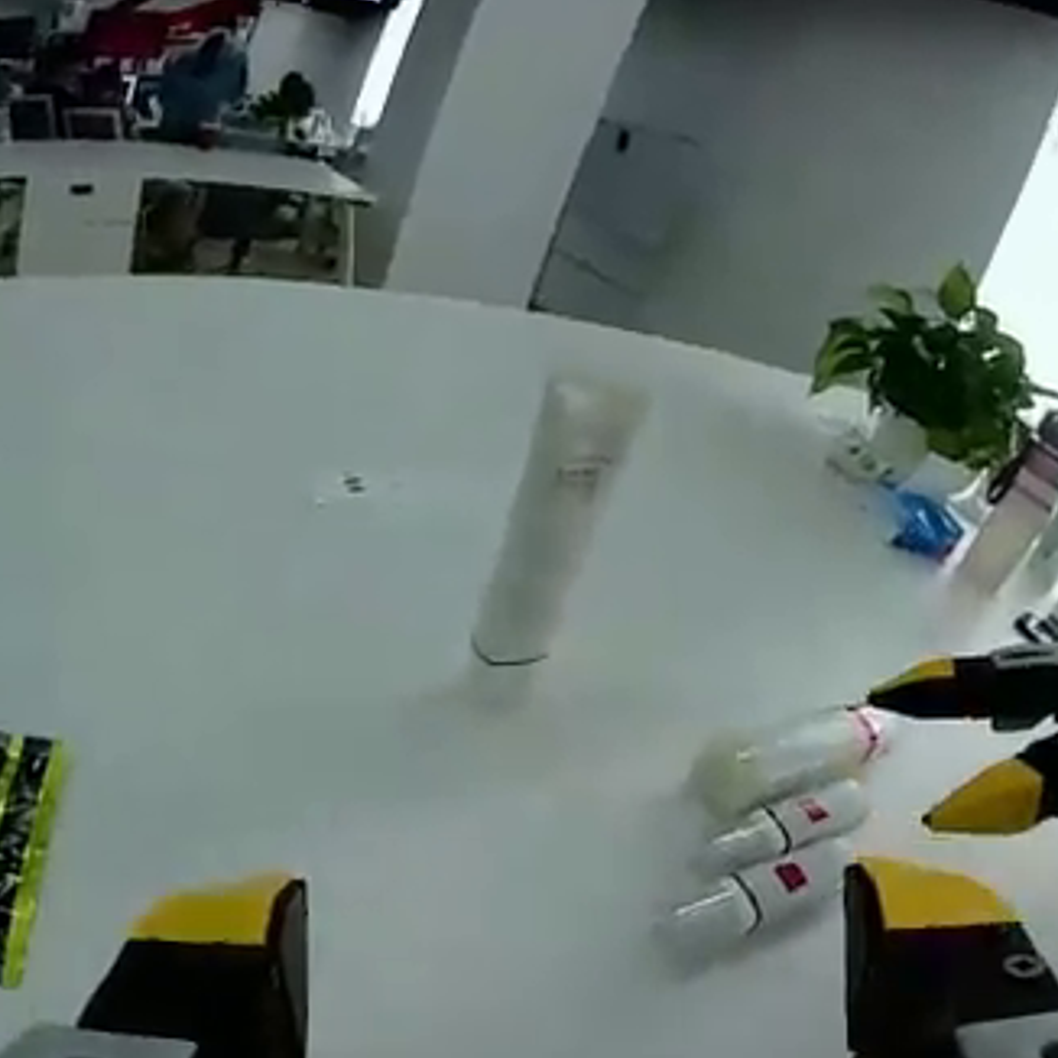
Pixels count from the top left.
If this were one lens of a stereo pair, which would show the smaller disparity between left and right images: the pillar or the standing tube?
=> the pillar
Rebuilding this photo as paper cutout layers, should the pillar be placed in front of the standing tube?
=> no
